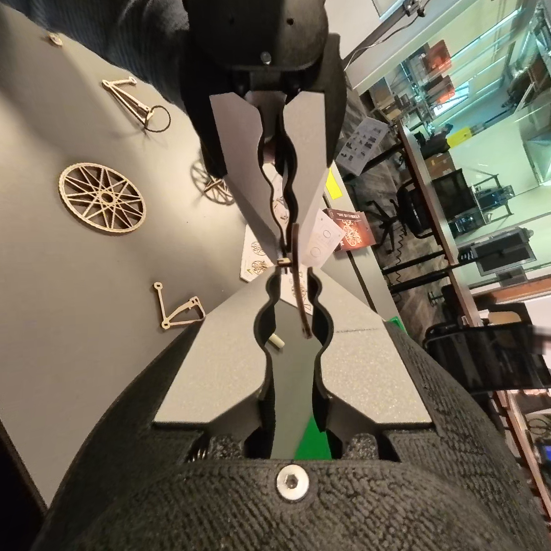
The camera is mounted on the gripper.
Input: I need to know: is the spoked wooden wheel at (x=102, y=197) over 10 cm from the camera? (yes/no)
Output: Yes
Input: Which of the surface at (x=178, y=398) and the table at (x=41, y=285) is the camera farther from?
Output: table at (x=41, y=285)
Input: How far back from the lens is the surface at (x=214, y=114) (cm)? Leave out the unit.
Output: 15.4
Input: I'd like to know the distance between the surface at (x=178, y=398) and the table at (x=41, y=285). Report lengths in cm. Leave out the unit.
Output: 19.6
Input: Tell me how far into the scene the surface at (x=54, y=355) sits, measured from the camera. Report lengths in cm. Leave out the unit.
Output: 19.5
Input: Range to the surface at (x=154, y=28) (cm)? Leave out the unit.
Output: 19.8
